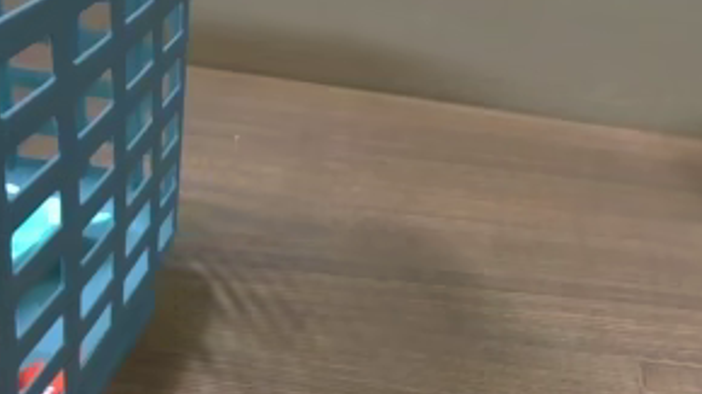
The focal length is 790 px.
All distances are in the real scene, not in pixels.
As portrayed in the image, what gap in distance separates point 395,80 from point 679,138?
231 millimetres

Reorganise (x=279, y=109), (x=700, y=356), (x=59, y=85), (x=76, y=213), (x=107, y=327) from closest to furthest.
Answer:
(x=59, y=85) < (x=76, y=213) < (x=107, y=327) < (x=700, y=356) < (x=279, y=109)

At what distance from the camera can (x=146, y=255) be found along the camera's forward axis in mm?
355

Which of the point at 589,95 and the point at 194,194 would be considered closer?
the point at 194,194

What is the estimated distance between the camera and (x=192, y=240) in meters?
0.444

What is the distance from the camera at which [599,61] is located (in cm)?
58.9

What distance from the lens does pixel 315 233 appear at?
1.488 feet

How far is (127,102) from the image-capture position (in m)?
0.287

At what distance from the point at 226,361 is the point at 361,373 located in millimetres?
60

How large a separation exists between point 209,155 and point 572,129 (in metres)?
0.270

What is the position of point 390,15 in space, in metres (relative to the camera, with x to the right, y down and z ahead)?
(0.032, -0.140, 0.610)

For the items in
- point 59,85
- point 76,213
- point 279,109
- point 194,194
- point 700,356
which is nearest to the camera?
point 59,85

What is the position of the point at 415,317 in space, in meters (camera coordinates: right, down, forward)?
(0.033, 0.060, 0.391)

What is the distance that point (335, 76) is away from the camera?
2.121 ft

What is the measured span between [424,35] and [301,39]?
0.099 meters

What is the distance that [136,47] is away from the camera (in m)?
0.302

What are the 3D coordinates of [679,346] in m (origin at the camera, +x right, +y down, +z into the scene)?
(0.165, 0.076, 0.376)

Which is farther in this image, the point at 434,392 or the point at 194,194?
the point at 194,194

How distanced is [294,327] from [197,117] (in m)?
0.239

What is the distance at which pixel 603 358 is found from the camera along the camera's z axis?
0.366 m

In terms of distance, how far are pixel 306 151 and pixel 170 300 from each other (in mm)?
174

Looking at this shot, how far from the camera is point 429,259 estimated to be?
0.436 meters

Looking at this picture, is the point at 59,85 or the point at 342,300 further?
the point at 342,300
